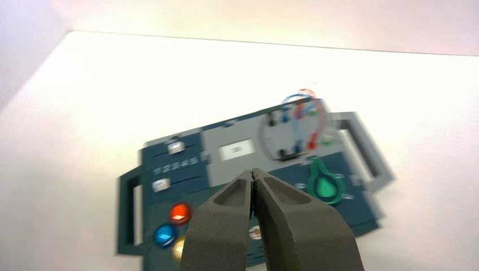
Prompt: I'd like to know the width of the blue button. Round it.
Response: approximately 0.03 metres

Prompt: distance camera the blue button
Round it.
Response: approximately 0.32 metres

